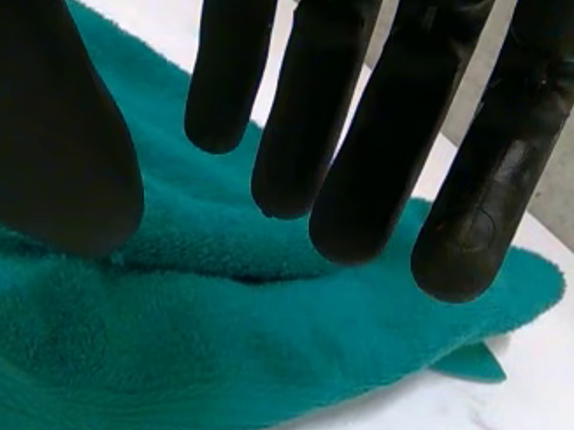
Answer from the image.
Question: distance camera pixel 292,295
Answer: Roughly 28.6 cm.

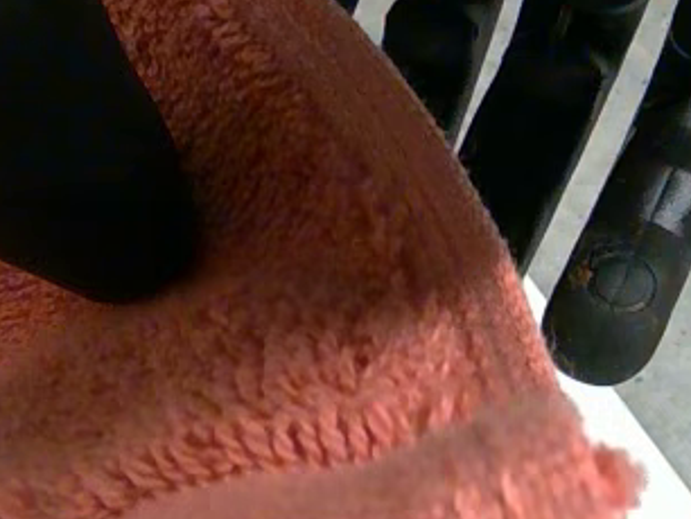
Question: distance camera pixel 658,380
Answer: Roughly 62.3 cm.

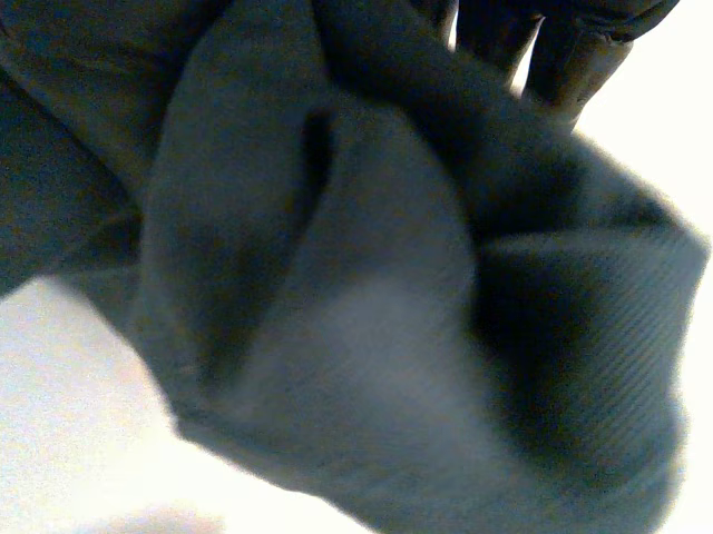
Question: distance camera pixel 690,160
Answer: Roughly 44.7 cm.

